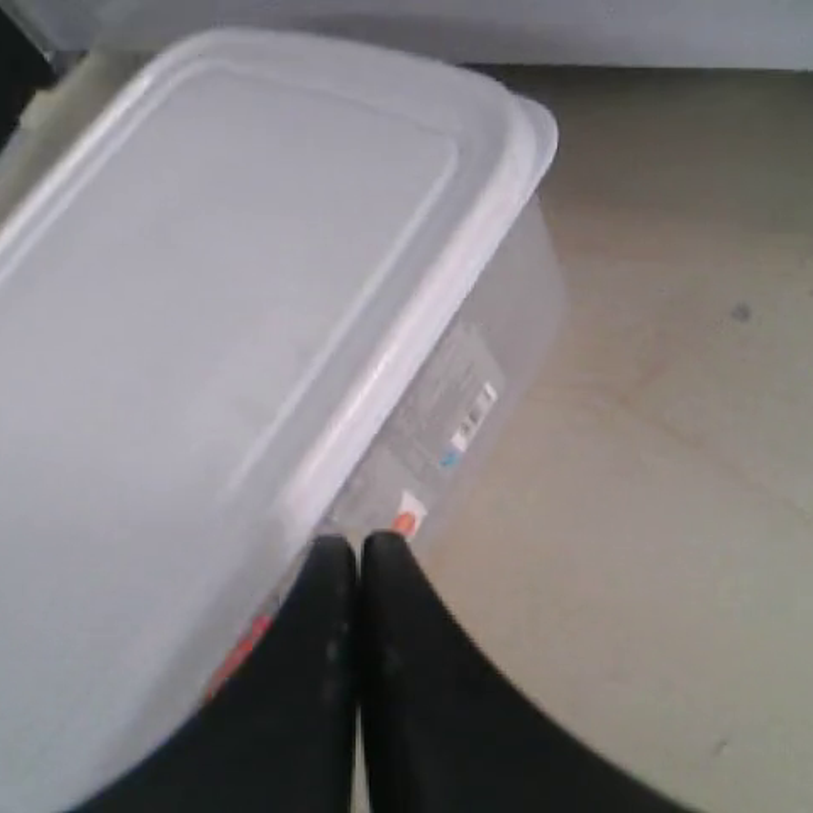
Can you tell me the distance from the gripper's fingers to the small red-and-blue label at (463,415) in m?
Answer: About 0.071 m
